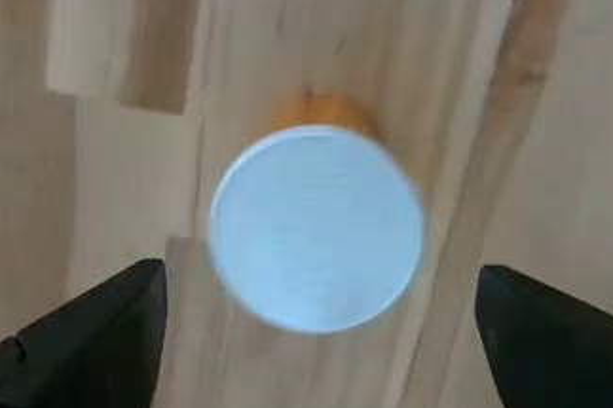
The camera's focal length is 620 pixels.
Input: how much distance between gripper fingers and the white cap
Tell me briefly.
Output: Right now, the white cap is 0.023m from the gripper tips.
